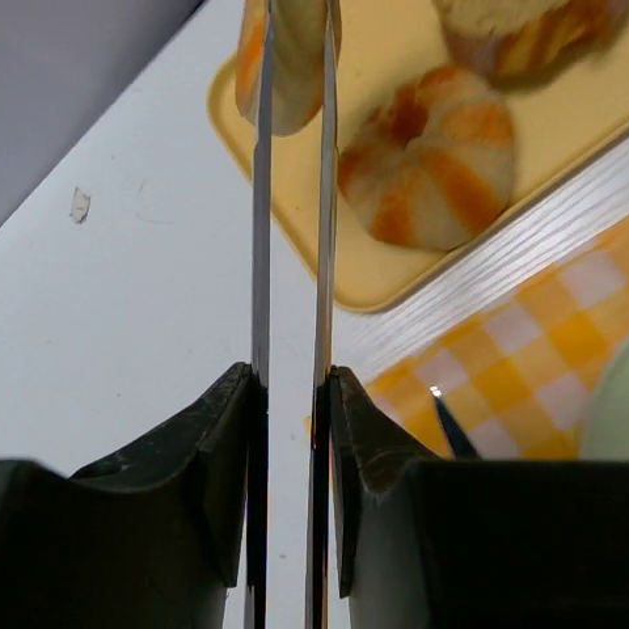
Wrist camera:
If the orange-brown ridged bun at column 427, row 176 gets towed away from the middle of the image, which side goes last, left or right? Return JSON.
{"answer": "left"}
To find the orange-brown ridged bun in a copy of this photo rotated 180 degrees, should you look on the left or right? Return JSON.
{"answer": "left"}
